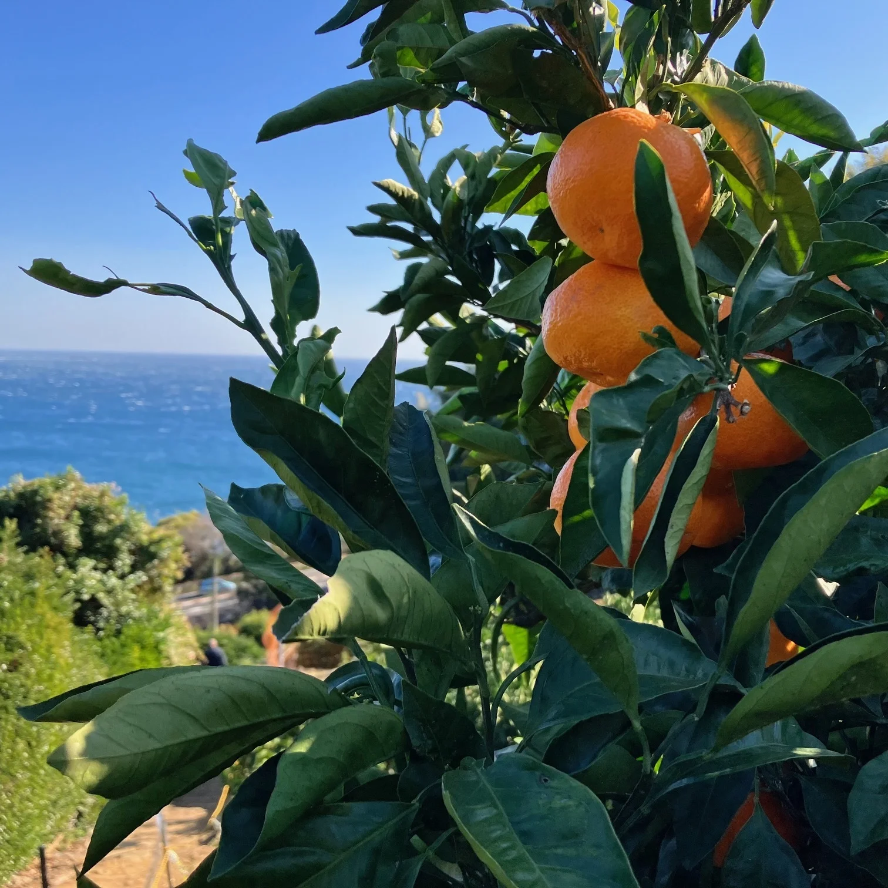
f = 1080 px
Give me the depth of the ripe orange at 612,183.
About 47 centimeters from the camera.
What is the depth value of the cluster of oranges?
Around 47 centimeters.
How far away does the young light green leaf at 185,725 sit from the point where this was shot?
Depth: 37 centimeters.
